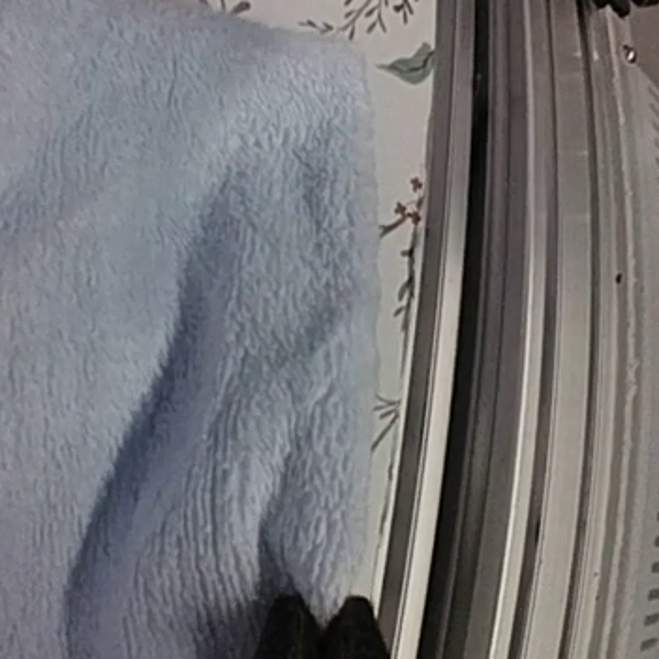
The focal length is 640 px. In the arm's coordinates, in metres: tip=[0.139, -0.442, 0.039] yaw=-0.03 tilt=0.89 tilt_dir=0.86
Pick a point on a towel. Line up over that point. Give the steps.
Towel: pixel (51, 233)
Spot straight below the gripper: (236, 589)
Error right in the image ≈ -0.039 m
Error up in the image ≈ 0.064 m
Image right, in the arm's axes = (cos(yaw), sin(yaw)) = (cos(-0.03), sin(-0.03)) = (1.000, -0.030)
Image up, in the arm's axes = (-sin(yaw), cos(yaw)) = (0.030, 1.000)
Move = error right · image right + error up · image up = -0.039 · (1.000, -0.030) + 0.064 · (0.030, 1.000) = (-0.037, 0.065) m
Target = tip + move = (0.139, -0.442) + (-0.037, 0.065) = (0.102, -0.377) m
Distance to move = √((-0.037)² + 0.065²) = 0.075 m
Lined up already (within 0.02 m)? 0.075 ≥ 0.02, so no
